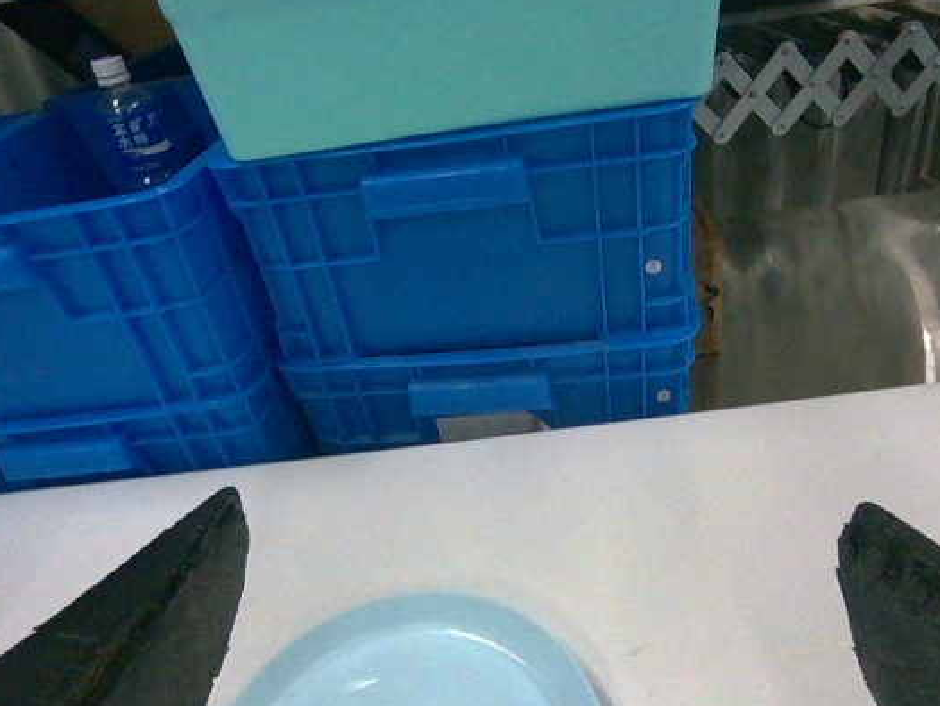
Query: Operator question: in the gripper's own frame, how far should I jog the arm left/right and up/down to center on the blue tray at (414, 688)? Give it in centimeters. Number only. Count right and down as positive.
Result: (-4.3, 25.1)
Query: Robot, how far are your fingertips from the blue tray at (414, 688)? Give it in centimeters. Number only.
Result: 29.5
